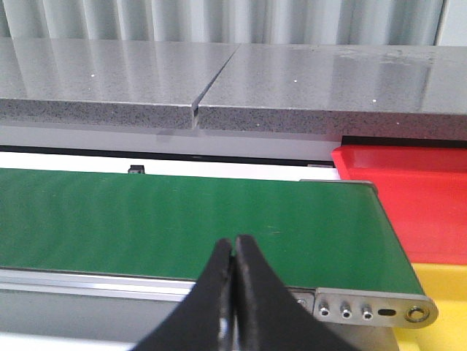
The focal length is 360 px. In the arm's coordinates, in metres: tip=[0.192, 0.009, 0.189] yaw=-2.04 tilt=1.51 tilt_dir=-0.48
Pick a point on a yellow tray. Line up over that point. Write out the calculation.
Yellow tray: pixel (443, 281)
Spot straight below the gripper: below the picture
Gap right in the picture ≈ 0.188 m
Gap up in the picture ≈ 0.160 m
Picture right, in the arm's axes = (cos(yaw), sin(yaw)) = (cos(-2.04), sin(-2.04)) = (-0.452, -0.892)
Picture up, in the arm's axes = (-sin(yaw), cos(yaw)) = (0.892, -0.452)
Move = gap right × picture right + gap up × picture up = 0.188 × (-0.452, -0.892) + 0.160 × (0.892, -0.452) = (0.058, -0.240) m
Target = tip + move = (0.192, 0.009) + (0.058, -0.240) = (0.250, -0.231) m
Distance to move = √(0.058² + (-0.240)²) = 0.247 m
Lined up before moving (within 0.02 m)? 0.247 ≥ 0.02, so no
